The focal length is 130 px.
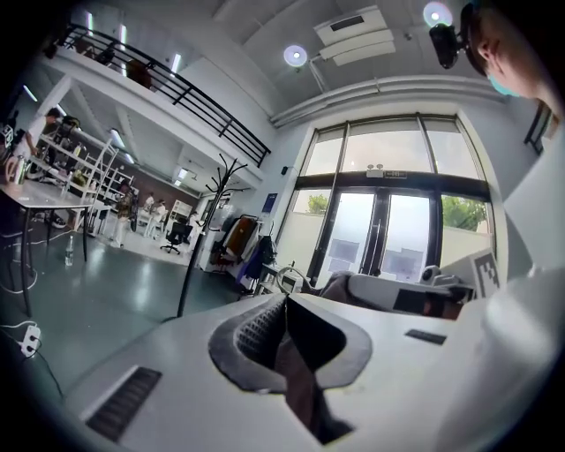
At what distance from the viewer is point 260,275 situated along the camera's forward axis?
6.858 ft

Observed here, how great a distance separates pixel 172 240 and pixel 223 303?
3.217 metres

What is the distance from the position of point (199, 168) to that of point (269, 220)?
10.884ft

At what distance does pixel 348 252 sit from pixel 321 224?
2.221 feet

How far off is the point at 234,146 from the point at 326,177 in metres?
2.371

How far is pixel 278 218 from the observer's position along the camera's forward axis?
8.769 ft

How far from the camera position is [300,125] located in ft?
10.731

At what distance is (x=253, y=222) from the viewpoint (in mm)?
2418

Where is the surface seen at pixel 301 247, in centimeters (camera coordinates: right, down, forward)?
(28.1, 37.2, 235.6)

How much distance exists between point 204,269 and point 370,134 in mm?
4797

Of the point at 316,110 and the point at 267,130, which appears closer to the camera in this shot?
the point at 316,110

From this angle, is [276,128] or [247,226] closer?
[247,226]

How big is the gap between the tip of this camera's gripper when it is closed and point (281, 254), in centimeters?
251.8

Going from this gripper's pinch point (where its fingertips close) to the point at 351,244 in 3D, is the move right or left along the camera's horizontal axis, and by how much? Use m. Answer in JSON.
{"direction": "right", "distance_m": 0.967}

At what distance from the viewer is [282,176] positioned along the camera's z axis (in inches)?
113.73

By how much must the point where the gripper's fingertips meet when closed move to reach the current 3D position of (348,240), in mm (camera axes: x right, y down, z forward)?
(936, 153, 1792)

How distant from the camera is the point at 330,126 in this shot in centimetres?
298.8

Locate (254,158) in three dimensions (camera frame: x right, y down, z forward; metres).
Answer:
(-0.860, -1.899, 3.398)

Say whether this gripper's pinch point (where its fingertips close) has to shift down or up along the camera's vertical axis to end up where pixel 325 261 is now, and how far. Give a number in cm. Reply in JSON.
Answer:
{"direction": "down", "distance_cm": 49.2}

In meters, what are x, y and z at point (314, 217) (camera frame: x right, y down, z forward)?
(0.533, -0.172, 2.414)

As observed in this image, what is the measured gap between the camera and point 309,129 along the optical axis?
3.041m

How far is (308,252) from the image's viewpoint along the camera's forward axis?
2.244 meters

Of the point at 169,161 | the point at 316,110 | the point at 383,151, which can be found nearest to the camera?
the point at 383,151

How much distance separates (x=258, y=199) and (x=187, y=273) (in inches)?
94.90

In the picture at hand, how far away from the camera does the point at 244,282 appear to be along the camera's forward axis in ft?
8.046

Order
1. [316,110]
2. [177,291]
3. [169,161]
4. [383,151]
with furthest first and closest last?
[169,161], [316,110], [383,151], [177,291]
